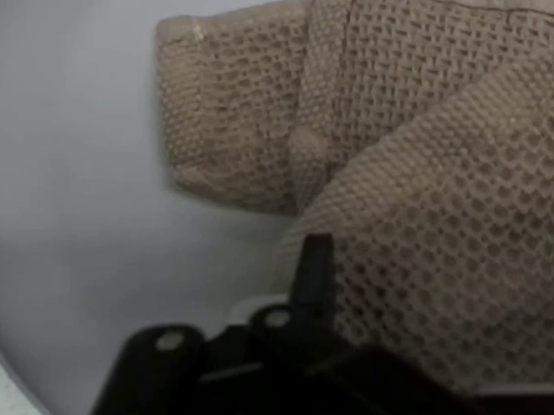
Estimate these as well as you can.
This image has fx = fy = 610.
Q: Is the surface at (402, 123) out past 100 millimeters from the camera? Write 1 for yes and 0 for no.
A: 1
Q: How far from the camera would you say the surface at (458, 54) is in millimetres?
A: 181 millimeters.
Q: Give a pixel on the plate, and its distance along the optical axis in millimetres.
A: (53, 100), 244 millimeters
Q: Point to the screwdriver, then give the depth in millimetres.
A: Screwdriver not visible.
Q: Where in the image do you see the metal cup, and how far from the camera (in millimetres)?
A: No metal cup visible.
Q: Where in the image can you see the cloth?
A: (513, 167)
